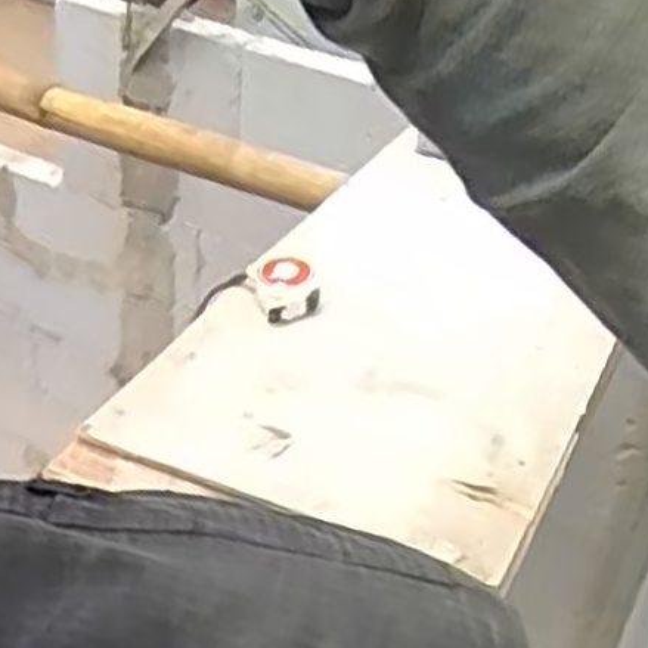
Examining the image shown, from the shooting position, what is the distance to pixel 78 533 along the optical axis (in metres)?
0.392

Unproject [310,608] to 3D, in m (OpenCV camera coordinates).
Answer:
(-0.004, 0.100, 0.377)

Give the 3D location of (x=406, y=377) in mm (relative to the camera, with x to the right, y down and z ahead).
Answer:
(83, 53, 1069)

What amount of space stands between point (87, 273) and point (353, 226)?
1.363 metres

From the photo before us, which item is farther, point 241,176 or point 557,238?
point 241,176

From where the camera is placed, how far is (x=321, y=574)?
1.282 ft

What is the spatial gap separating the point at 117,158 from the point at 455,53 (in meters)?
2.322

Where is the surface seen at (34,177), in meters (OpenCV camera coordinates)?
(-0.701, -0.353, 2.696)

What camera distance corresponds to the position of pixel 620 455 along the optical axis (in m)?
2.155

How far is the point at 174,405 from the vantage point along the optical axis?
0.972 meters

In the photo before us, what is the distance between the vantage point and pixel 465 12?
256 mm

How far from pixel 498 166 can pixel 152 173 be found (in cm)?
223.9

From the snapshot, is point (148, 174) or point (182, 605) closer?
point (182, 605)

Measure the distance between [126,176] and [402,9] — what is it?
2311mm

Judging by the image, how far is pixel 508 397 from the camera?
105.8cm

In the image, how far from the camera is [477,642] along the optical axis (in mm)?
379

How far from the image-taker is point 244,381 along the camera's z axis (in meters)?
1.029

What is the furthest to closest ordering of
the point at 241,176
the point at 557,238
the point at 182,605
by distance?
the point at 241,176 > the point at 182,605 > the point at 557,238

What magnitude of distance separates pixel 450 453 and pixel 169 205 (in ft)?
5.347

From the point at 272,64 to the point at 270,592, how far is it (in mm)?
1927

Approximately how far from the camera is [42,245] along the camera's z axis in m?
2.749

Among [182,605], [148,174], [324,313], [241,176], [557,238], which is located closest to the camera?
[557,238]

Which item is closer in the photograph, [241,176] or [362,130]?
[241,176]
